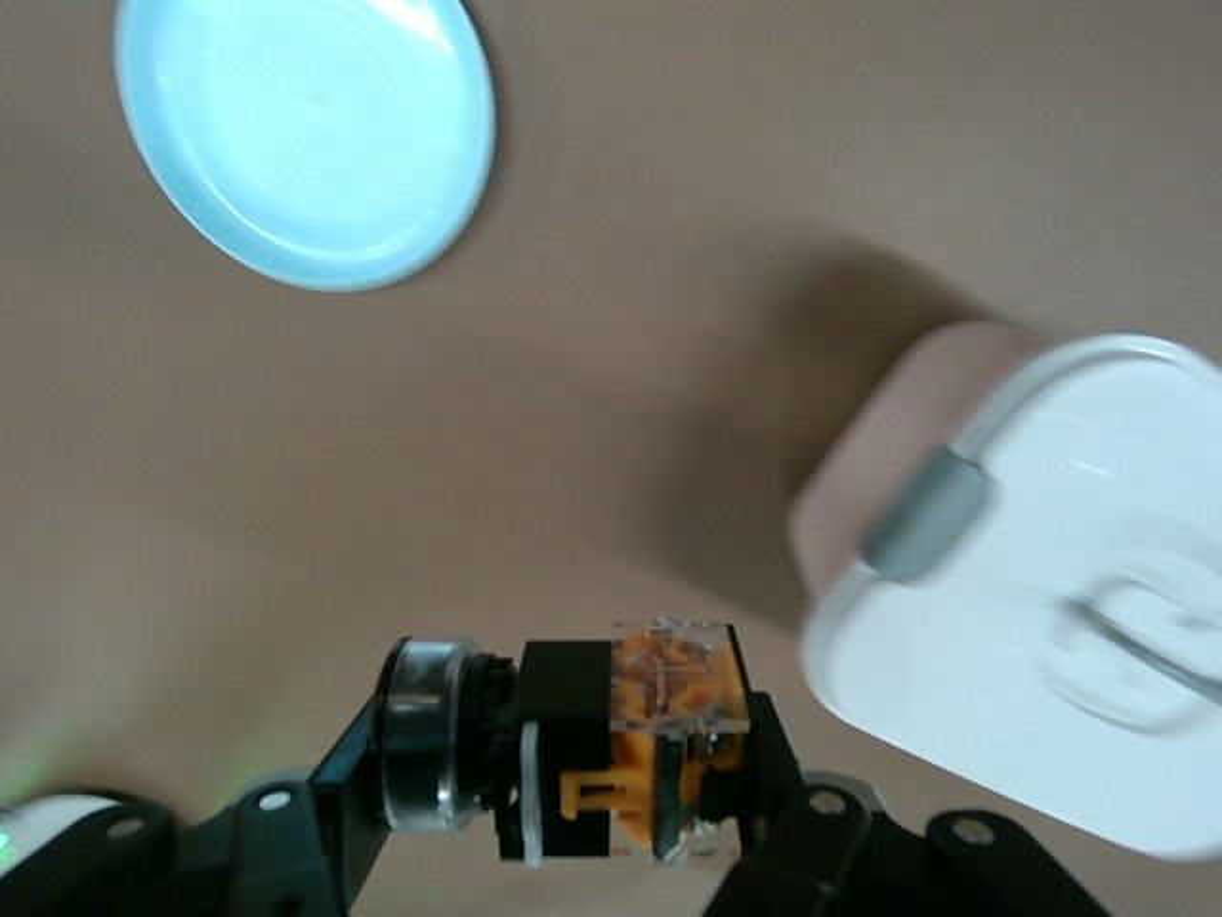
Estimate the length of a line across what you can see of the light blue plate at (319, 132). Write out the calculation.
Actual span ≈ 18.4 cm
Opposite edges: (138, 145), (493, 145)
Span in pixels = 493 - 138 = 355 px
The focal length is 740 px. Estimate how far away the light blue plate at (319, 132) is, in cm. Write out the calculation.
Depth = focal length · actual span / span in pixels = 740 · 18.4 / 355 = 38.4 cm
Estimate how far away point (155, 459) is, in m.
0.474
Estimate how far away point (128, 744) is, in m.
0.574
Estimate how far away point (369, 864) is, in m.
0.131
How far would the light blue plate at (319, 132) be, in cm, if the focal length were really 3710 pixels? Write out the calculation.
Depth = focal length · actual span / span in pixels = 3710 · 18.4 / 355 = 192.3 cm
